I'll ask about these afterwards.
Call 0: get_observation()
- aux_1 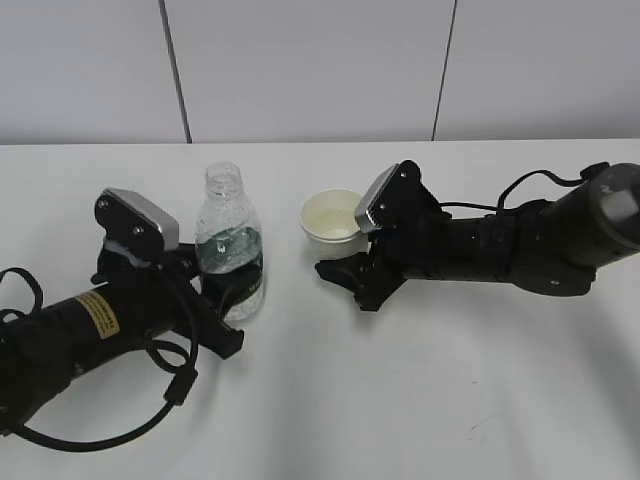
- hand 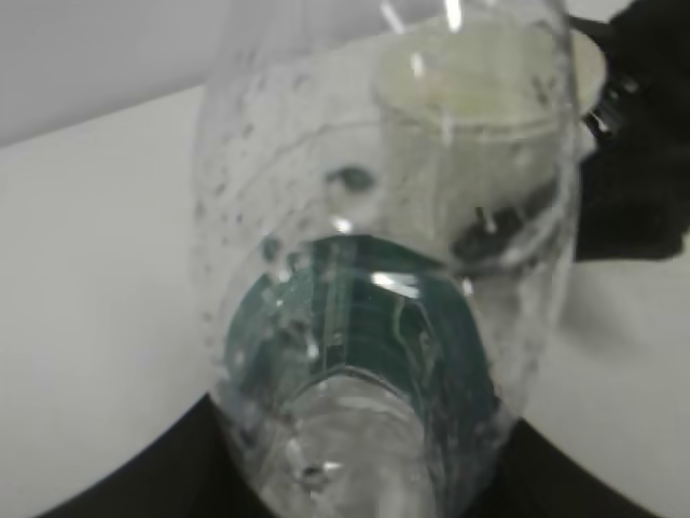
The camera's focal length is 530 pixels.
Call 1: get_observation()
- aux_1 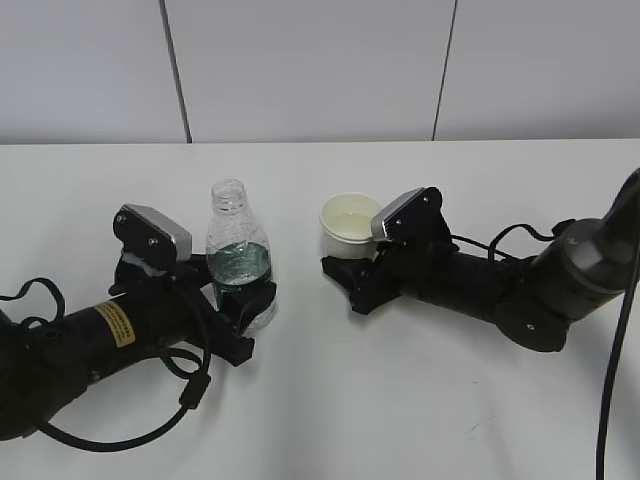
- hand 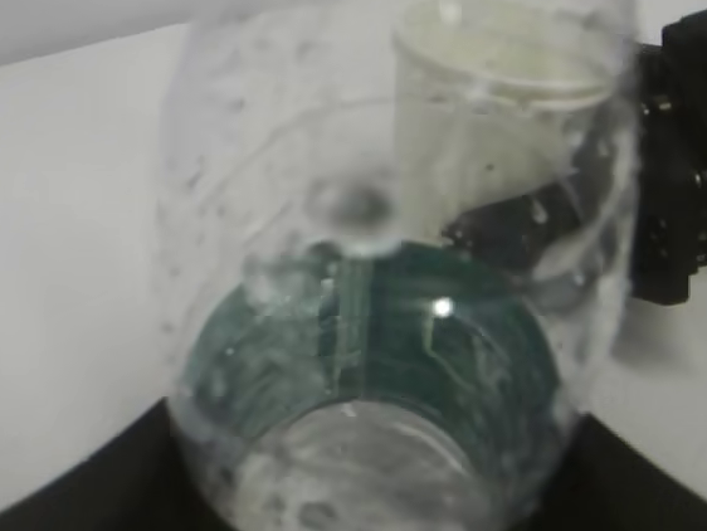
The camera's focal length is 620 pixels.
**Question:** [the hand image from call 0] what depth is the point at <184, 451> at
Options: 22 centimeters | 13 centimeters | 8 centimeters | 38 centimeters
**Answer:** 8 centimeters

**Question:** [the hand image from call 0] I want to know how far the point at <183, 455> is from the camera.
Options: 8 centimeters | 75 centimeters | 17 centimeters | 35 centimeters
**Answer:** 8 centimeters

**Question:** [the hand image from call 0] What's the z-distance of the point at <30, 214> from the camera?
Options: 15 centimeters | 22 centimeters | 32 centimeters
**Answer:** 32 centimeters

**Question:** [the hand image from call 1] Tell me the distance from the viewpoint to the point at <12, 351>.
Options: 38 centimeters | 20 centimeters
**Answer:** 20 centimeters

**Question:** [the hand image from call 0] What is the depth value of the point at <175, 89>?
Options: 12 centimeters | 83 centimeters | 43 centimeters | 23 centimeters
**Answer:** 43 centimeters

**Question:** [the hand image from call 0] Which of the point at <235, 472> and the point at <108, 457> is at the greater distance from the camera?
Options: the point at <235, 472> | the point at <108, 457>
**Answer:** the point at <108, 457>

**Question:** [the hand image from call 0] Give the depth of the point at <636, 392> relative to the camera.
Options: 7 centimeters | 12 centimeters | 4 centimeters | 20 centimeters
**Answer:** 20 centimeters

